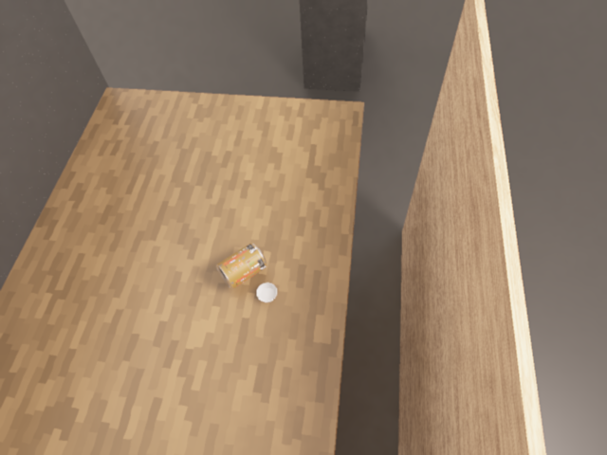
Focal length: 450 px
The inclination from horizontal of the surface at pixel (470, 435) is 90°.
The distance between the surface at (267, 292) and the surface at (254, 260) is 9.2 centimeters.
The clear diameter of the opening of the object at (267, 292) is 4.8 centimeters.
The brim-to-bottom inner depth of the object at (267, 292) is 1.6 centimeters.
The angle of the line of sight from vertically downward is 32°.
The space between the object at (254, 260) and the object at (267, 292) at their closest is 3.2 centimeters.
